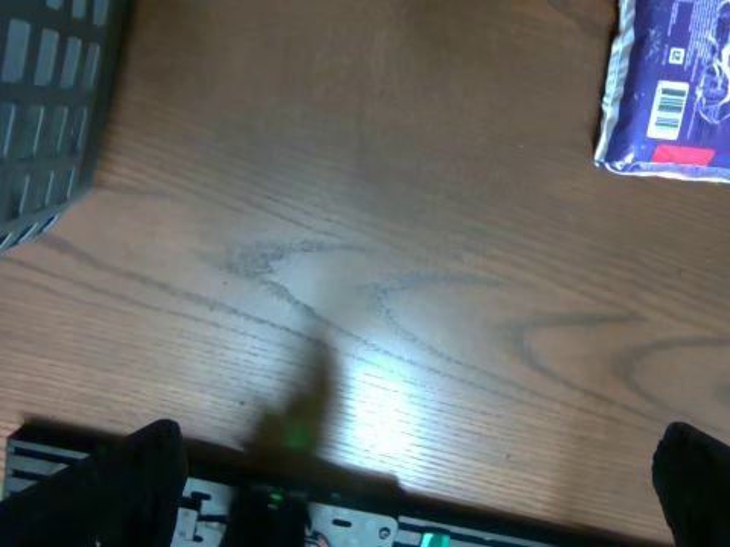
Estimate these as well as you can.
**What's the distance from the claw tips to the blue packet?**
12.5 inches

